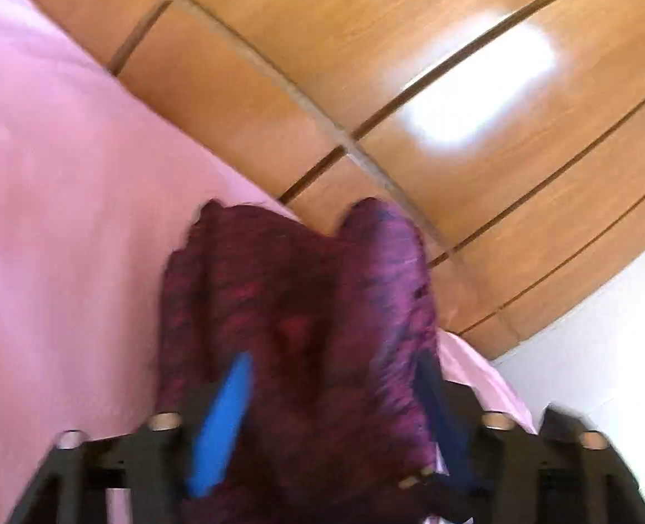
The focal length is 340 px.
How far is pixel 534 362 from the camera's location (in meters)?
1.299

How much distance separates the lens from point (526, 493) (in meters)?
0.049

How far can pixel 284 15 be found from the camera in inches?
15.48

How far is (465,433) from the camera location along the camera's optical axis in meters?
0.073

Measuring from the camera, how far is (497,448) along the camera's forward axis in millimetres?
67

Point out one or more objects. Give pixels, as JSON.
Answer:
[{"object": "pink sheet", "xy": [28, 233]}, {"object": "garment", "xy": [295, 333]}, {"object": "white wall", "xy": [640, 372]}, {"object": "glossy wooden panelled wall", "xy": [390, 39]}]

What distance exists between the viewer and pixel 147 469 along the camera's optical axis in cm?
5.9

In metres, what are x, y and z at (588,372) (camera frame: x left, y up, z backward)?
(-1.171, -0.484, -1.111)

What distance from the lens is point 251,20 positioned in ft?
1.282

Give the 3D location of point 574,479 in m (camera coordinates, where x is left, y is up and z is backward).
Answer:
(-0.058, -0.051, -0.051)

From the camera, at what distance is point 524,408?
3.728 feet
